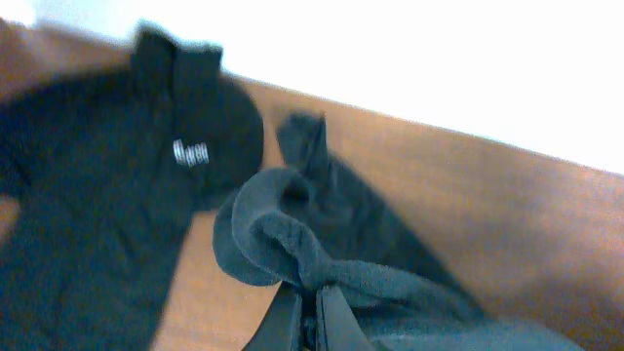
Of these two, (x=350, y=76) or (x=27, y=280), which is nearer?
(x=27, y=280)

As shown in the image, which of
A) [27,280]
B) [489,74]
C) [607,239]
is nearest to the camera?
[27,280]

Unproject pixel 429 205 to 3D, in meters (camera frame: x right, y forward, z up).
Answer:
(0.174, 0.472, -0.043)

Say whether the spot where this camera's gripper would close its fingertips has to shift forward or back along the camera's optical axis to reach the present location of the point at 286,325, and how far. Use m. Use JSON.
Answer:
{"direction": "back", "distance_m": 0.032}

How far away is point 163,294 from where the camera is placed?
14.64 inches

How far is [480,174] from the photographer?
505 mm

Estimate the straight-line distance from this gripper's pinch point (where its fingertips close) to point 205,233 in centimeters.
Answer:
34.8

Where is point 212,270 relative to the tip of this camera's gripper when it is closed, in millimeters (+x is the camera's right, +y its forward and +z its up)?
(-125, 299, -84)

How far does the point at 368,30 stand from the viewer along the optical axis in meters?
0.407

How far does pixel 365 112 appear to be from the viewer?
1.735 feet

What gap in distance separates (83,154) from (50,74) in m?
0.173

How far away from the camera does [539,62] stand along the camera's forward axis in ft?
1.292

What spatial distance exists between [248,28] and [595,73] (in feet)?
1.491

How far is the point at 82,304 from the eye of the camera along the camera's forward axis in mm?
356

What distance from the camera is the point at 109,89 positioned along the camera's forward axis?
1.558 ft

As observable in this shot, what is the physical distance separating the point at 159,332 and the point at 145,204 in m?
0.156

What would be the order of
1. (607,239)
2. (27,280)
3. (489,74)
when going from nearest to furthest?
(27,280), (489,74), (607,239)

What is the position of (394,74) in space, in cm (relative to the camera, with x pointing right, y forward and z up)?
(12.0, 46.2, 14.9)

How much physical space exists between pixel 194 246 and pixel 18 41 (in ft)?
1.499

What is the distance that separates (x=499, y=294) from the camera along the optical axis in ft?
1.402

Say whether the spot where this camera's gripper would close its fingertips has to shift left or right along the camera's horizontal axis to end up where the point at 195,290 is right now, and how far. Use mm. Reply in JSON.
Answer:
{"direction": "left", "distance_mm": 141}

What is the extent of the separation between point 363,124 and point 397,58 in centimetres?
11.8

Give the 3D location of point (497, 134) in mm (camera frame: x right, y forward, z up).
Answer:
(310, 527, 71)

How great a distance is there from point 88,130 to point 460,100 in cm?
54.5

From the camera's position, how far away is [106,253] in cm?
38.1

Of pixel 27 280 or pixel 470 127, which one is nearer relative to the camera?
pixel 27 280

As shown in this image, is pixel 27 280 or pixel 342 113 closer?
pixel 27 280
